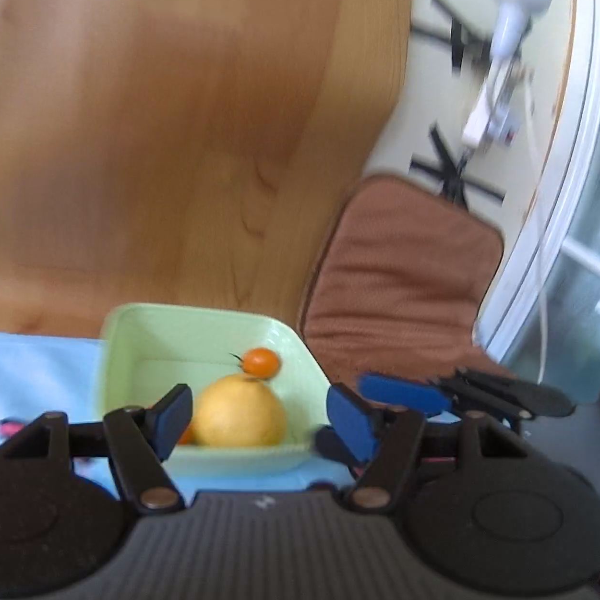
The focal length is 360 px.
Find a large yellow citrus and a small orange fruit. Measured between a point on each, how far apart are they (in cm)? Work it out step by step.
Large yellow citrus: pixel (235, 412), depth ~ 22.2 cm
Small orange fruit: pixel (259, 362), depth ~ 33.0 cm
Difference across the image ~ 2.1 cm
Depth difference = 33.0 - 22.2 = 10.8 cm
Distance = sqrt(difference across the image**2 + depth difference**2) = sqrt(2.1**2 + 10.8**2) = 11.0 cm
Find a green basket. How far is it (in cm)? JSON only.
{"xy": [158, 347], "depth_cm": 32.8}
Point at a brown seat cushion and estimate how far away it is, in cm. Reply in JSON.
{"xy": [406, 267], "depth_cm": 45.2}
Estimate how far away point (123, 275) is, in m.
0.362
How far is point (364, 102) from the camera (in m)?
0.310
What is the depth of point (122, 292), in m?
0.368
